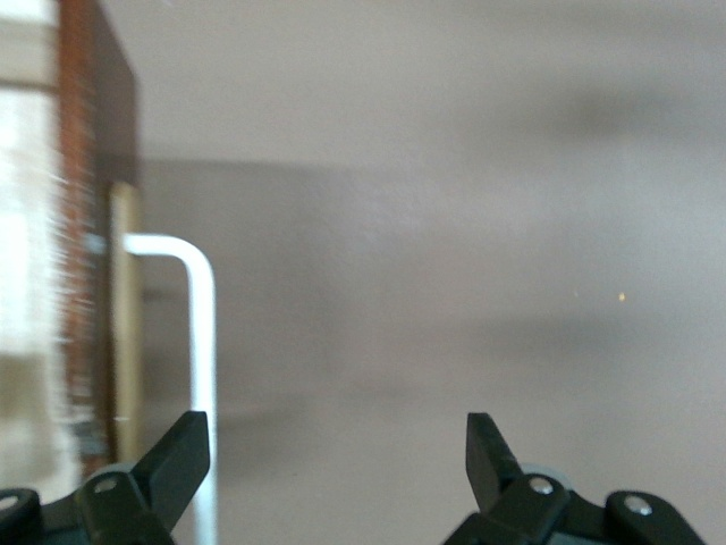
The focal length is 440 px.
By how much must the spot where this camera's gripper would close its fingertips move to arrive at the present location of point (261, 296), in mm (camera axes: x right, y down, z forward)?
(-66, -48, 157)

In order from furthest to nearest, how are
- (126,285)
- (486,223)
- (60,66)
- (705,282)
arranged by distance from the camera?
(705,282) > (486,223) > (126,285) > (60,66)

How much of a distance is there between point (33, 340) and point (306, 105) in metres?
0.250

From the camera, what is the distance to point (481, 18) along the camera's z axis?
363 mm

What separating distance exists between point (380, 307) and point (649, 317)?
24.6 centimetres

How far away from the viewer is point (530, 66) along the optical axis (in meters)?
0.371

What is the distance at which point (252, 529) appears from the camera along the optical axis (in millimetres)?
316

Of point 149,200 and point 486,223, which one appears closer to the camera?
point 149,200

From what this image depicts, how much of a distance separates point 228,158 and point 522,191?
0.236 metres

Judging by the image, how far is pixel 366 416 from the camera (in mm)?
335

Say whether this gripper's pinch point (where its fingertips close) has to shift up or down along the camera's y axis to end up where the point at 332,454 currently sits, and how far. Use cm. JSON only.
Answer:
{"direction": "down", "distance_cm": 7.1}

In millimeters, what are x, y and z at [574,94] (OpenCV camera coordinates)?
(181, -159, 379)

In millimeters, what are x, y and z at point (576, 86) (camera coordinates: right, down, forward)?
(183, -166, 380)

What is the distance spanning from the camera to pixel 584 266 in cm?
37.6

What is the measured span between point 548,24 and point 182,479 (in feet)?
1.405

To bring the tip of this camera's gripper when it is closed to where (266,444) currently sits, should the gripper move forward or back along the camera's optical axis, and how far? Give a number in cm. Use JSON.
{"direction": "forward", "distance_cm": 15.5}

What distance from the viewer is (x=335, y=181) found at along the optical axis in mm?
335

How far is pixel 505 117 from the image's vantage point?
365 mm

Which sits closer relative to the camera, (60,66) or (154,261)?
(60,66)

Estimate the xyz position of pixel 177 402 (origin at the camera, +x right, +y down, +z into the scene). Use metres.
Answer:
(-0.133, 0.088, 0.308)

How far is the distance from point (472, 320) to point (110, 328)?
0.266 metres

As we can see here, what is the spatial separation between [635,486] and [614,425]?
0.058m

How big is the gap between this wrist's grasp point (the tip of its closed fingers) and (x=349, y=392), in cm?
17.0

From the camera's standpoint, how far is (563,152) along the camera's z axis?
37.5cm

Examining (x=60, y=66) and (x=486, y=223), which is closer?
(x=60, y=66)

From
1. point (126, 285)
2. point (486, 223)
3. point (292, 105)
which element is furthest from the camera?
point (486, 223)

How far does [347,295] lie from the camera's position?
0.334 meters
